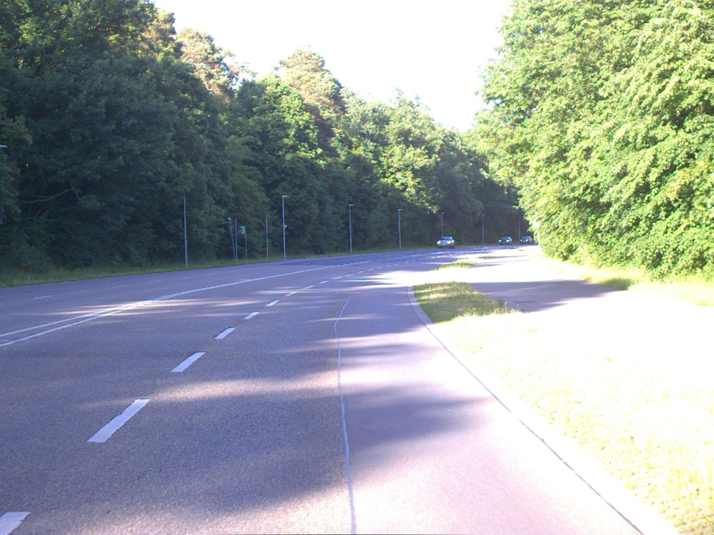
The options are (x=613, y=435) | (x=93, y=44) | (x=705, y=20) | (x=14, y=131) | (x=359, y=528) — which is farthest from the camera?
(x=93, y=44)

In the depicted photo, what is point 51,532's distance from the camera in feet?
25.7

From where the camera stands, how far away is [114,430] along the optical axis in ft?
38.7

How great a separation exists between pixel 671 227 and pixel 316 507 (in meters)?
33.4

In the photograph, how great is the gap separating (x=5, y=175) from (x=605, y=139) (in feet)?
76.0

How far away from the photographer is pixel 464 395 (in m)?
14.9

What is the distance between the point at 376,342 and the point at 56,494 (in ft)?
44.1

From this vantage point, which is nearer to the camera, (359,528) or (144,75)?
(359,528)

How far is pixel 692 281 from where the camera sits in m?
39.2

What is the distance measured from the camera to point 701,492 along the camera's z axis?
9.12 metres

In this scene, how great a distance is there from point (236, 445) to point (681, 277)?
1218 inches

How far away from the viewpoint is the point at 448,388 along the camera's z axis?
1560cm

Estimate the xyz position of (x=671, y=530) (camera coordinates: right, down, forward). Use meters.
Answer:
(1.67, 1.38, 8.14)

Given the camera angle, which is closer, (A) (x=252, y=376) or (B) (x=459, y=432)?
(B) (x=459, y=432)

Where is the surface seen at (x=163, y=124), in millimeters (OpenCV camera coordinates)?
(-9291, -6827, 73153)

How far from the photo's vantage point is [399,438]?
11.6m

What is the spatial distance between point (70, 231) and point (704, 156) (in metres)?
41.1

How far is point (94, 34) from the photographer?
70164mm

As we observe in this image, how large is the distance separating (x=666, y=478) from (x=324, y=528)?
274cm

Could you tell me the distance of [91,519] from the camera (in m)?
8.23

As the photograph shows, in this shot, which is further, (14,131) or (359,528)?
(14,131)

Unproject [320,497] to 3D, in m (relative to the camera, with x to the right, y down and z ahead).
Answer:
(-0.21, 1.33, 8.88)

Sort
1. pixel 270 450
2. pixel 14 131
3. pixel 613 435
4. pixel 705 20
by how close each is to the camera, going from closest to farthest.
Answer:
pixel 270 450 < pixel 613 435 < pixel 705 20 < pixel 14 131
